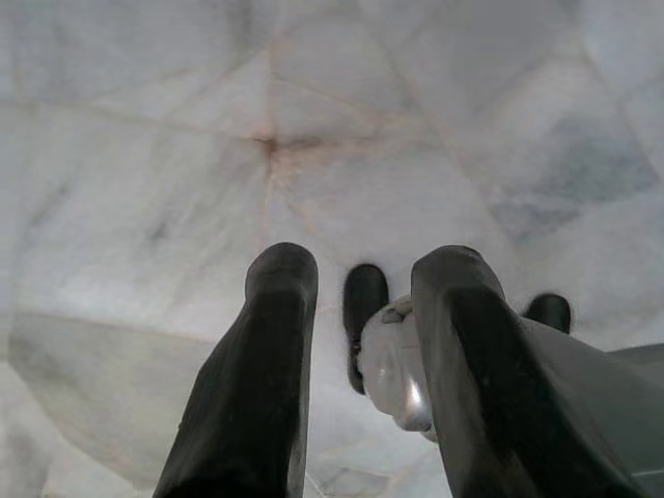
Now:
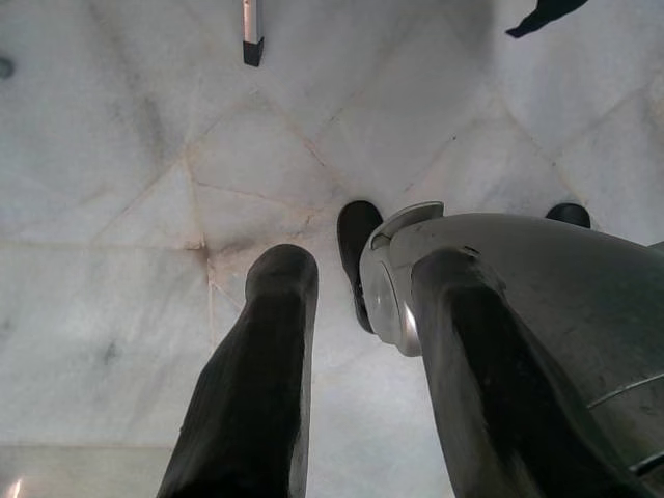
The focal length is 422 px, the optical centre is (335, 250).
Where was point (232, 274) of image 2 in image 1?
[296, 170]
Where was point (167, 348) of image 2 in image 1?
[217, 236]
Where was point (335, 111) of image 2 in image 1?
[419, 27]
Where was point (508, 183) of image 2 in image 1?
[575, 120]
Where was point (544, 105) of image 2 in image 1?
[619, 50]
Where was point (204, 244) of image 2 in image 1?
[273, 137]
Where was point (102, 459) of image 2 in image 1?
[131, 342]
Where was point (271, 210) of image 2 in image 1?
[343, 112]
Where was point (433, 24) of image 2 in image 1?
out of view
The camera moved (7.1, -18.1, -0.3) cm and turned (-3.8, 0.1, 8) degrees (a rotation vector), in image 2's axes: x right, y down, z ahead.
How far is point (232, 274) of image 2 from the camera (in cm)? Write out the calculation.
Match in image 1: (296, 170)
Lens distortion: small
Corrected for the turn = (296, 170) rotated by (3.8, -0.1, -8) degrees = (282, 147)
Disparity in y = 147 - 274 = -127 px
Pixels from centre = 147 - 250 = -103 px
Depth = (focal length × move down - pixels from centre × move ahead) / disparity = (422 × (-18.1) - (-103) × (-0.3)) / (-127) = (-7638.2 - 30.9) / (-127) = -7669.1 / (-127) = 60.4 cm
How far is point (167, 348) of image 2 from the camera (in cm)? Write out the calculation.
Match in image 1: (217, 236)
Lens distortion: small
Corrected for the turn = (217, 236) rotated by (3.8, -0.1, -8) degrees = (213, 225)
Disparity in y = 225 - 348 = -123 px
Pixels from centre = 225 - 250 = -25 px
Depth = (focal length × move down - pixels from centre × move ahead) / disparity = (422 × (-18.1) - (-25) × (-0.3)) / (-123) = (-7638.2 - 7.5) / (-123) = -7645.7 / (-123) = 62.2 cm
